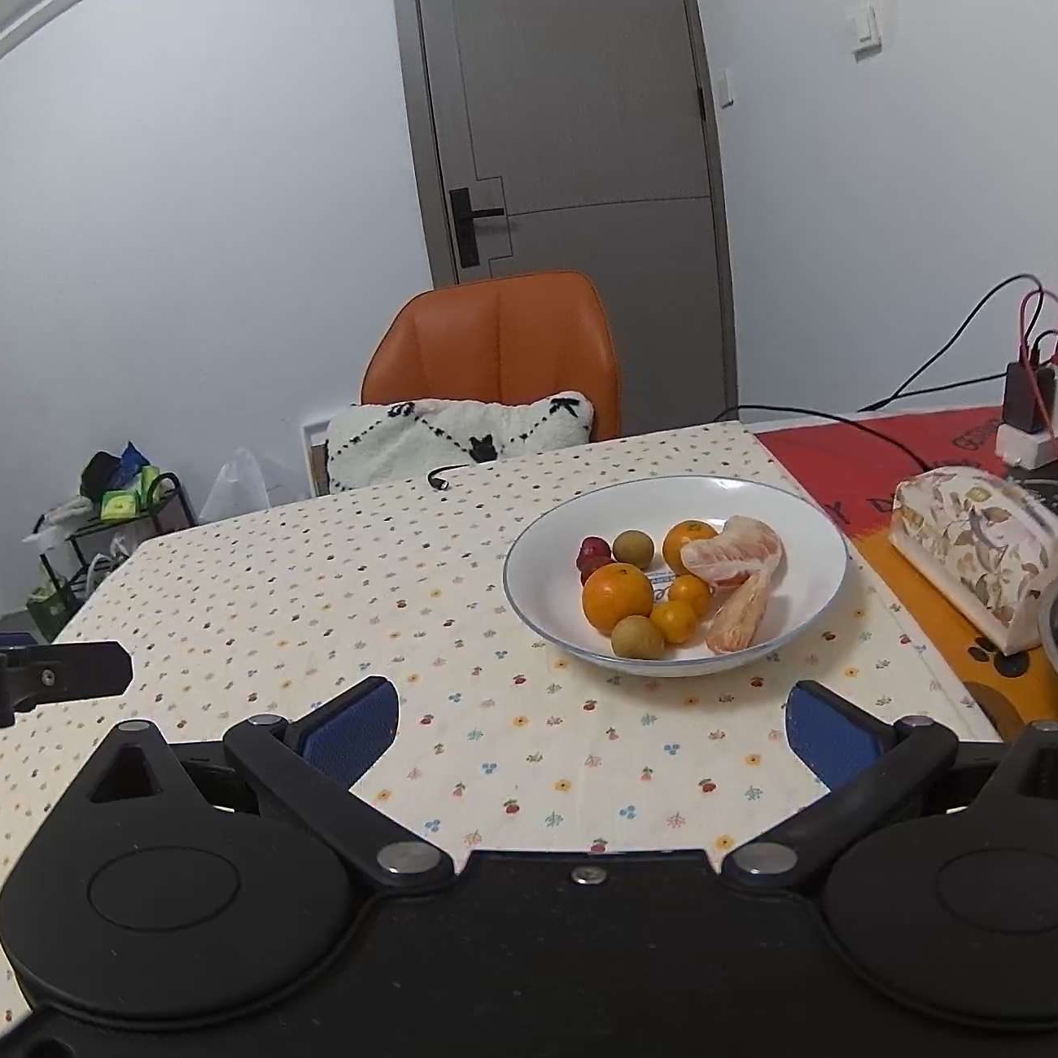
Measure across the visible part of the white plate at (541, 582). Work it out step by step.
Actual size ≈ 20.0 cm
Opposite edges: (504, 586), (845, 566)
Size in pixels = √((845 − 504)² + (586 − 566)²) = 342 px
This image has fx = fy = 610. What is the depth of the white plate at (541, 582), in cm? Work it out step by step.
Distance = focal length × actual size / size in pixels = 610 × 20.0 / 342 = 35.7 cm
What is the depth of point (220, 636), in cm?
40.5
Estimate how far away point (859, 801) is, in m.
0.066
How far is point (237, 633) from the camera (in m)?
0.407
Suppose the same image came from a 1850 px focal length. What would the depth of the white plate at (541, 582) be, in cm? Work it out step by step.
Distance = focal length × actual size / size in pixels = 1850 × 20.0 / 342 = 108.2 cm
